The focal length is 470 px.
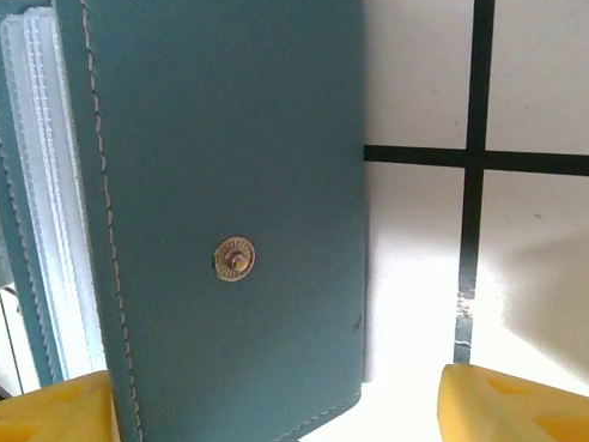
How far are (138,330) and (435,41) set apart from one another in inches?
3.23

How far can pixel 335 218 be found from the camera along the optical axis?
0.362ft

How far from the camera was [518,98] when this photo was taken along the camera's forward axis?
3.68 inches

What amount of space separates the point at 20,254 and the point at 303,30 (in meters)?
0.078

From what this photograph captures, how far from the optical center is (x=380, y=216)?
11.8 centimetres

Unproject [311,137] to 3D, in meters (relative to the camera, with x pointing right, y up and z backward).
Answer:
(0.004, 0.018, -0.100)

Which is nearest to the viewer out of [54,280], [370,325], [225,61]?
[225,61]

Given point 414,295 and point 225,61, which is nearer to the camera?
point 225,61

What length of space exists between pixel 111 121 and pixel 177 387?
0.161ft

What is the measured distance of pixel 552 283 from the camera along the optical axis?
0.322 feet

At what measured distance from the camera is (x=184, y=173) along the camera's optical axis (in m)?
0.081

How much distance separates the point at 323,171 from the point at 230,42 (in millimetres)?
35

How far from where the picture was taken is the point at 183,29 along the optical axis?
2.97 inches

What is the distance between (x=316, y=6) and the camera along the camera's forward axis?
9.4 cm

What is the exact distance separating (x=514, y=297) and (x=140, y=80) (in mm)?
87

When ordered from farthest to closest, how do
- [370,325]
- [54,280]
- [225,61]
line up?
[370,325] > [54,280] > [225,61]

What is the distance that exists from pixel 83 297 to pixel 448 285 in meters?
0.085

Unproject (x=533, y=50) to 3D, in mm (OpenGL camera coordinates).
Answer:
(45, 32, -90)

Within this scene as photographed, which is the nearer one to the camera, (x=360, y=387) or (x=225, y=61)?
(x=225, y=61)

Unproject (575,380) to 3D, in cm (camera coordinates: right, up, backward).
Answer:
(5.8, -3.3, -10.0)

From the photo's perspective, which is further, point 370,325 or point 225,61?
point 370,325

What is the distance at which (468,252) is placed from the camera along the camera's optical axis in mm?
107

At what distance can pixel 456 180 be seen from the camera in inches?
4.12
